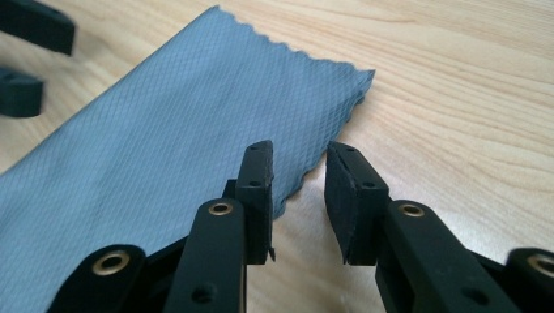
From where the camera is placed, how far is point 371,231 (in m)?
0.07

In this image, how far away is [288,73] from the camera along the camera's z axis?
0.505ft

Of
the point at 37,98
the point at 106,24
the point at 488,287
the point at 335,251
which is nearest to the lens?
the point at 488,287

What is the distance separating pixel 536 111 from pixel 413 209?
10.5cm

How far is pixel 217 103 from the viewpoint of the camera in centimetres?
15.0

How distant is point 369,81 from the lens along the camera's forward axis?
0.458ft

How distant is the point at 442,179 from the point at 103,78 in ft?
0.62

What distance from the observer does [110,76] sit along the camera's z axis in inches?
6.77

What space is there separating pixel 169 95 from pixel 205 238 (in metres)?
0.12

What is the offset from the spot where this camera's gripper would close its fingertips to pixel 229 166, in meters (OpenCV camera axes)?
(-0.030, -0.002, 0.018)

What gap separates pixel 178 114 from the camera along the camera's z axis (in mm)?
150

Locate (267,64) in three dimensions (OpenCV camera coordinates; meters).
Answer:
(-0.005, -0.052, 0.159)

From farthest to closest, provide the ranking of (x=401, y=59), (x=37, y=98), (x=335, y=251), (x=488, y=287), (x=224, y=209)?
(x=401, y=59) > (x=37, y=98) > (x=335, y=251) > (x=224, y=209) > (x=488, y=287)

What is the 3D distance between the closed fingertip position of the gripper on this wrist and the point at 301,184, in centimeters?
1.1

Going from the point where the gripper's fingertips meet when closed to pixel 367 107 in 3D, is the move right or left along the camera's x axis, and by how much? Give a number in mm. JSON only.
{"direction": "right", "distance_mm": 35}

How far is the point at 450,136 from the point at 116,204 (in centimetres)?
15.2

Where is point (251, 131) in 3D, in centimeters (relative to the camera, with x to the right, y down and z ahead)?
(-1.2, -1.2, 13.9)

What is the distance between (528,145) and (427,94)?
45 mm

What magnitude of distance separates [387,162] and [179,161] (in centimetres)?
9.5

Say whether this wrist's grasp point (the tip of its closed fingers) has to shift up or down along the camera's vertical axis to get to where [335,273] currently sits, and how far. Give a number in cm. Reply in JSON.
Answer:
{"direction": "down", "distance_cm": 3.6}

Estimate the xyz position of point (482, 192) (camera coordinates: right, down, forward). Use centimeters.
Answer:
(8.1, 1.4, 11.1)

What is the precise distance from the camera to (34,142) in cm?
15.3

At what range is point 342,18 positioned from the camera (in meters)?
0.17

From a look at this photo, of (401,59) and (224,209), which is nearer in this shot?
(224,209)

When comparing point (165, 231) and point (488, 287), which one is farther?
point (165, 231)

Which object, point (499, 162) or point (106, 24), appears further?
point (106, 24)

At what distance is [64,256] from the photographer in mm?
119
